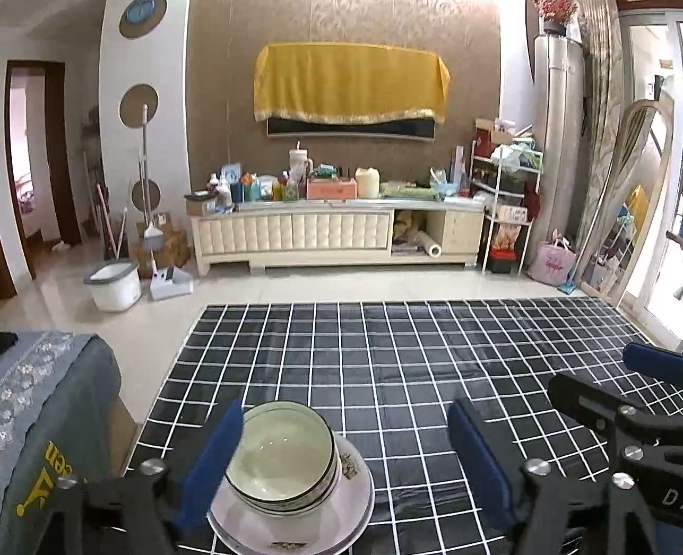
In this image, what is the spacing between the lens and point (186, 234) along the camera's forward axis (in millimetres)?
1992

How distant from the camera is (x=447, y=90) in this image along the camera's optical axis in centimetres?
170.7

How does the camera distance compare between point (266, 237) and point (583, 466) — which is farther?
point (266, 237)

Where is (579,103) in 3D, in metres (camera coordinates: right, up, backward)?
(1.523, 1.192, -1.465)

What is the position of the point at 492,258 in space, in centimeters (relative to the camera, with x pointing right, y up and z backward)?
(93.8, 13.4, -188.3)

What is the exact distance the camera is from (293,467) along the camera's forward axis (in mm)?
254

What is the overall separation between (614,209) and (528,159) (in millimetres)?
865

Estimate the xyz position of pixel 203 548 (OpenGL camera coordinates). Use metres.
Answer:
(-0.152, -0.286, -0.234)

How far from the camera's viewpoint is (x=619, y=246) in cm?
197.6

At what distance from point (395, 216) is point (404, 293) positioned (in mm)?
553

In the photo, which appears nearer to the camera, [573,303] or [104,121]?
[573,303]

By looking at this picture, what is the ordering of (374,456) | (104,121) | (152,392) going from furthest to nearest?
(104,121) > (152,392) > (374,456)

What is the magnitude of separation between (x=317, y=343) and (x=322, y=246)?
1.278 meters

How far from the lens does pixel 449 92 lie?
178.2 centimetres

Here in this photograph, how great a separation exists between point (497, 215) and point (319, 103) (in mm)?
1229

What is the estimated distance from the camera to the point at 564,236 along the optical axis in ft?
6.010

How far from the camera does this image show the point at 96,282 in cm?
133.4

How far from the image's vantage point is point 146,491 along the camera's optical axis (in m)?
0.061

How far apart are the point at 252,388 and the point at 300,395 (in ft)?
0.258

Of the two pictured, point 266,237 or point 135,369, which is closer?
point 135,369

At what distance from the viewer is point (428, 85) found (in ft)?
5.600

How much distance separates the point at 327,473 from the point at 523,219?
78.07 inches

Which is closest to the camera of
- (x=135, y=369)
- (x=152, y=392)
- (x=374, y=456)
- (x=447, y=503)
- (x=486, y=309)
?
(x=447, y=503)
